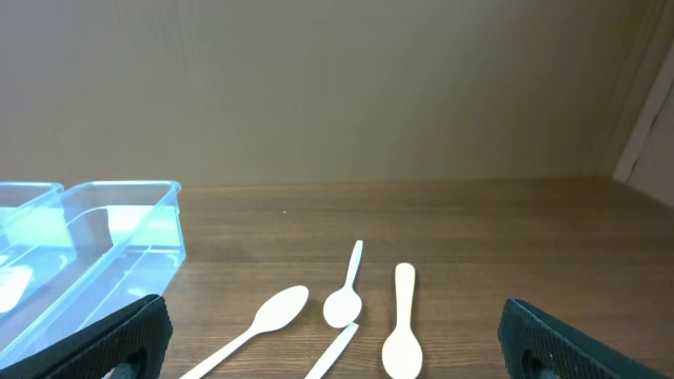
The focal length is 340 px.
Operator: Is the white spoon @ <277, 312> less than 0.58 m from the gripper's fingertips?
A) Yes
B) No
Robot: A
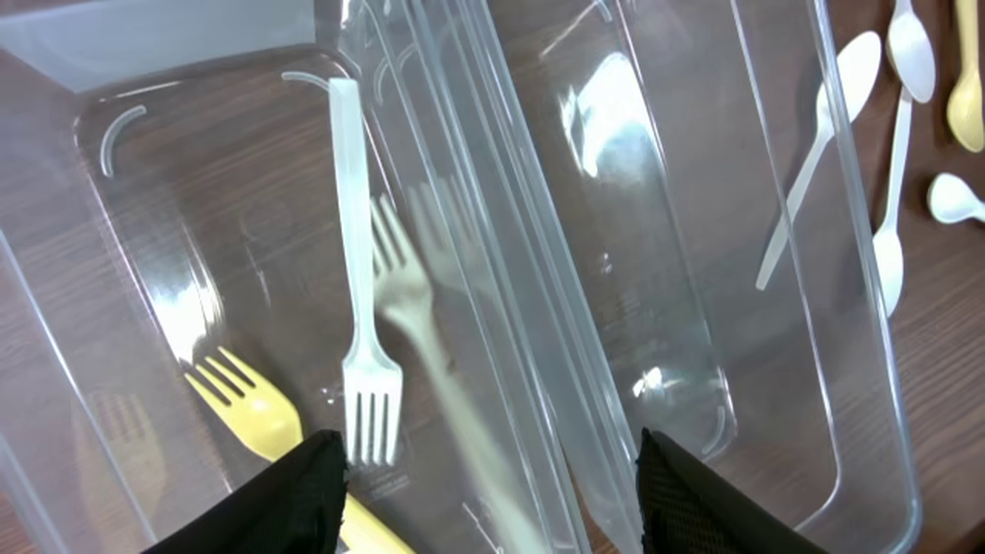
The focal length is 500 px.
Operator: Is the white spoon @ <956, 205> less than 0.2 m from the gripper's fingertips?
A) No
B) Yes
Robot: A
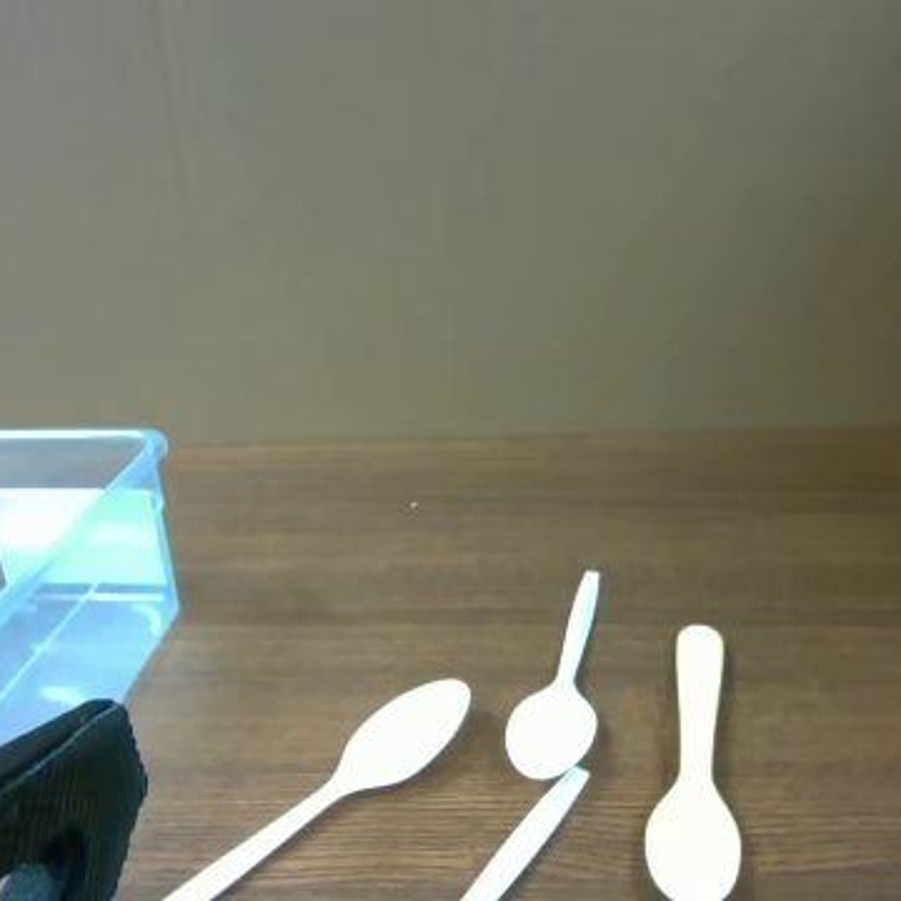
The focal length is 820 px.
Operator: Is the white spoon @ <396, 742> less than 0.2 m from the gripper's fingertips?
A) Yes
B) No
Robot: B
